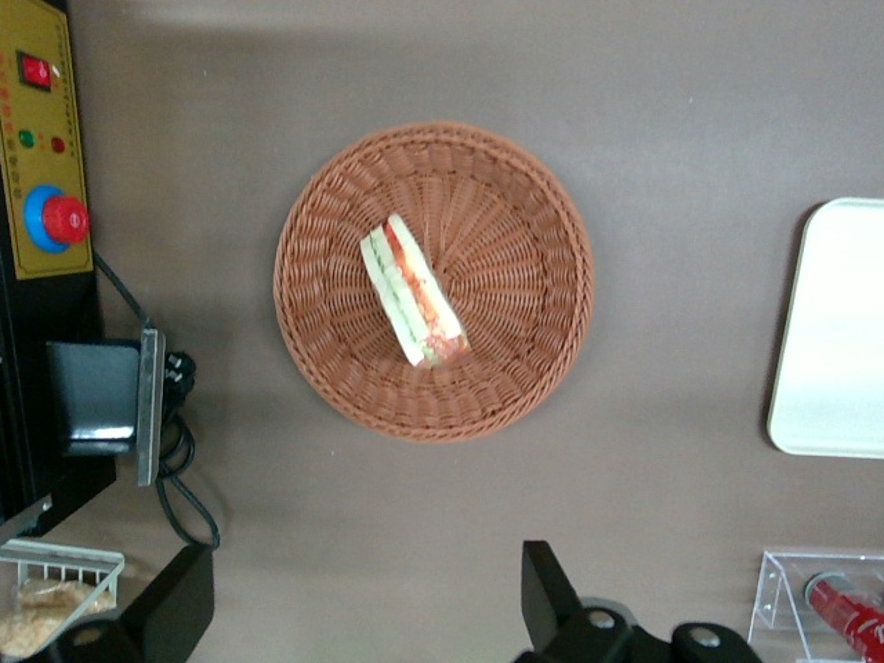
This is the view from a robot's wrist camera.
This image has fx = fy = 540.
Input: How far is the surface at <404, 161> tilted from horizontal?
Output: 57 degrees
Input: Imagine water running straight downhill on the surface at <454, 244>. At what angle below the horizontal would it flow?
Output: 1 degree
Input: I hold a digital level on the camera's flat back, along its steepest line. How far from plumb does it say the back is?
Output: 79 degrees
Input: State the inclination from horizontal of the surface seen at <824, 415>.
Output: 2 degrees
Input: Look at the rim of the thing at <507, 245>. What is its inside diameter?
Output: 0.276 metres
